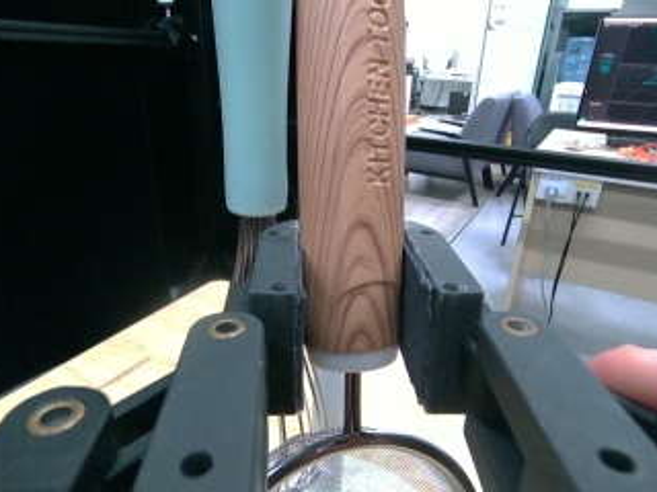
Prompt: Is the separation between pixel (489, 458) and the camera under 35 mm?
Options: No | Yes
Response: No

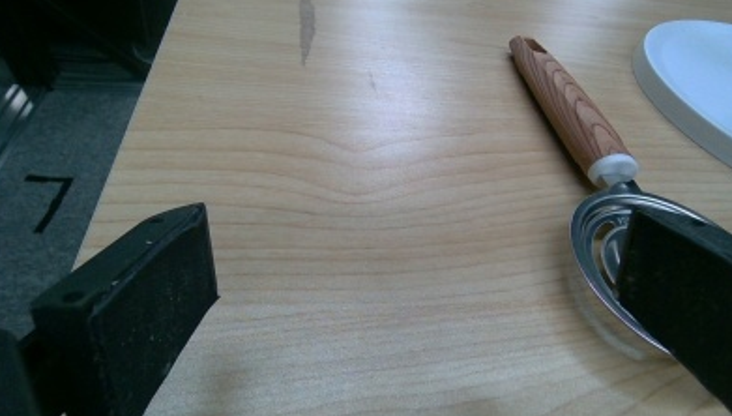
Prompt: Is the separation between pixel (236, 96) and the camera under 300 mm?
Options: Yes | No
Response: Yes

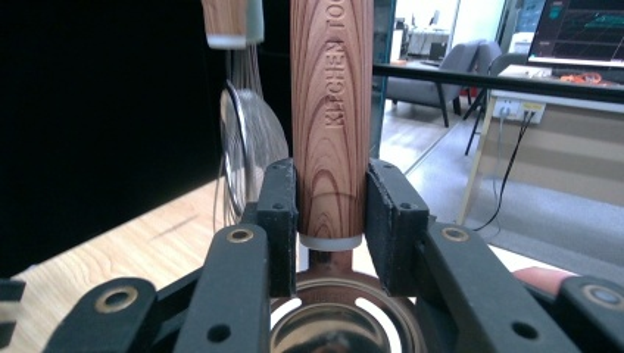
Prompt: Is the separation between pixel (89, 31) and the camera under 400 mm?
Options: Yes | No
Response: No

